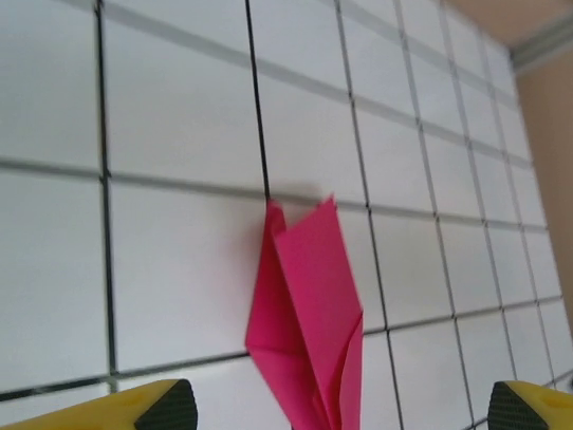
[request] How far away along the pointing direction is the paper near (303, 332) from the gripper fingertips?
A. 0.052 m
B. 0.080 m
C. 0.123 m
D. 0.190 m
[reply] C. 0.123 m
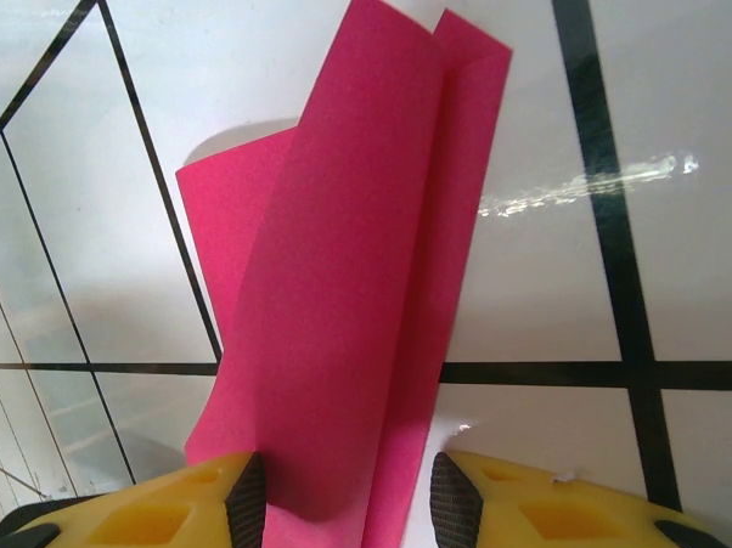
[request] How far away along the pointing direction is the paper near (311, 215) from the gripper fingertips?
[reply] 0.008 m.
